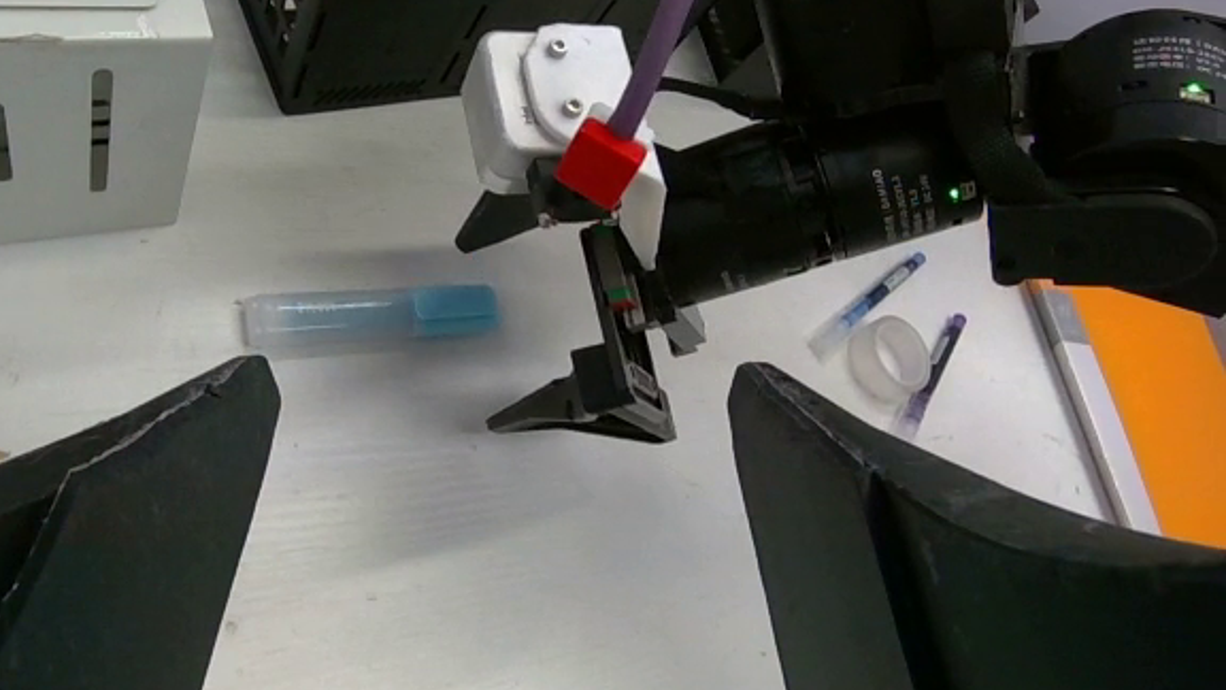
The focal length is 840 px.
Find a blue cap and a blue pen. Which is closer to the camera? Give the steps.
Blue cap: at (462, 309), depth ≈ 39.2 cm
Blue pen: at (835, 331), depth ≈ 52.0 cm
Comparison: 39.2 < 52.0
Closer to the camera: blue cap
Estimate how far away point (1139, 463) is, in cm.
58.6
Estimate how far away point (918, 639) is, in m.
0.076
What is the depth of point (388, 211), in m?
0.417
